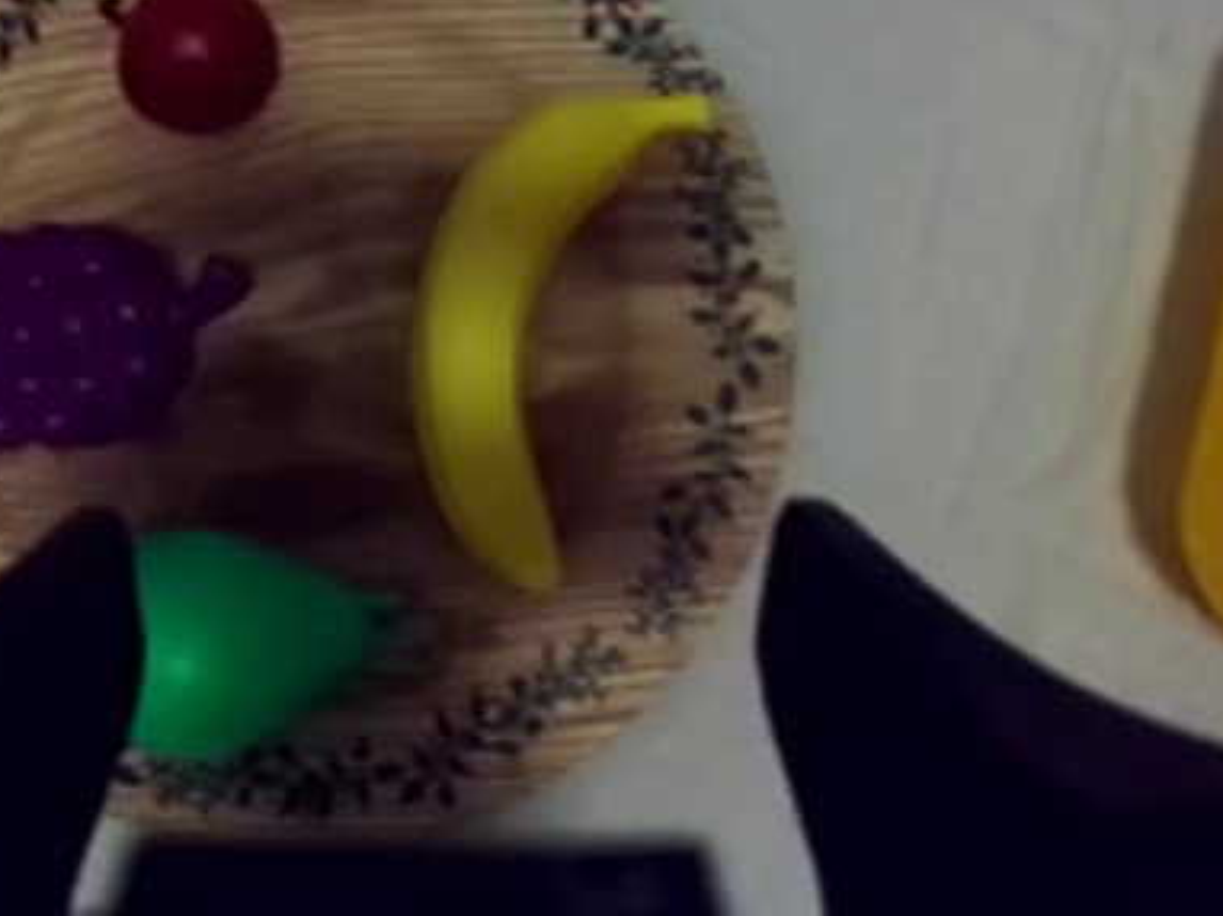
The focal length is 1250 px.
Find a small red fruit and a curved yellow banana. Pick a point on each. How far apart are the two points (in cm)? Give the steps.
Small red fruit: at (196, 49), depth ≈ 33.2 cm
Curved yellow banana: at (494, 337), depth ≈ 32.9 cm
Offset in the image plane ≈ 11.4 cm
Depth offset = 33.2 − 32.9 = 0.3 cm
Distance = √(offset in the image plane² + depth offset²) = √(11.4² + 0.3²) = 11.4 cm
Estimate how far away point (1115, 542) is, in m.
0.365
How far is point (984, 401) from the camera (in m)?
0.368
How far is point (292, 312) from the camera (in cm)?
36.4
